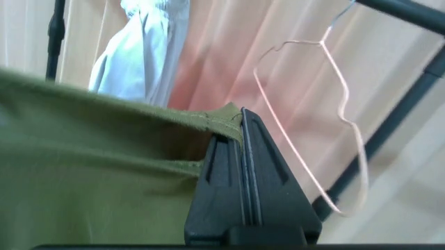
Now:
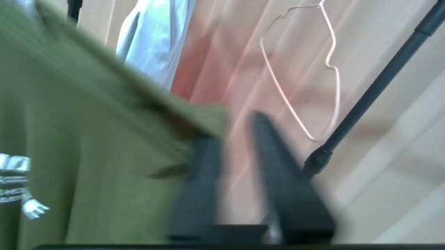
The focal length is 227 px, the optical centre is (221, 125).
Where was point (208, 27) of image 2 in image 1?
[198, 55]
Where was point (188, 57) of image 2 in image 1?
[179, 84]
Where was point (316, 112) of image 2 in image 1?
[314, 142]
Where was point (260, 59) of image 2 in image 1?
[254, 87]
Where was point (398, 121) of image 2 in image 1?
[399, 150]
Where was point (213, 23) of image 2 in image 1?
[203, 52]
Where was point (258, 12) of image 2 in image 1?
[251, 39]
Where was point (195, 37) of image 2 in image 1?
[185, 65]
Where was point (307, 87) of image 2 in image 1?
[304, 116]
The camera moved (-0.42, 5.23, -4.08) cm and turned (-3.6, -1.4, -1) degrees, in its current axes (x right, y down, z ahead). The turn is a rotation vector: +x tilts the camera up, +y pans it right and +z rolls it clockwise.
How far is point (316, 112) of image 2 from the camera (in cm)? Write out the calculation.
Same point in image 1: (314, 142)
Lens distortion: small
Without the rotation = (314, 142) rotated by (3.6, 1.4, 1) degrees = (320, 129)
Parallax in y = 129 − 112 = 17 px
Pixels from centre = 129 − 125 = 4 px
Depth = (focal length × move down − pixels from centre × move ahead) ÷ parallax = (227 × 5.23 − 4 × (-4.08)) ÷ 17 = (1187.21 − (-16.32)) ÷ 17 = 1203.53 ÷ 17 = 70.8 cm
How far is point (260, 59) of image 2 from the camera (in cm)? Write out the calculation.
Same point in image 1: (254, 87)
Lens distortion: small
Without the rotation = (254, 87) rotated by (3.6, 1.4, 1) degrees = (261, 73)
Parallax in y = 73 − 59 = 14 px
Pixels from centre = 73 − 125 = -52 px
Depth = (focal length × move down − pixels from centre × move ahead) ÷ parallax = (227 × 5.23 − (-52) × (-4.08)) ÷ 14 = (1187.21 − 212.16) ÷ 14 = 975.05 ÷ 14 = 69.6 cm
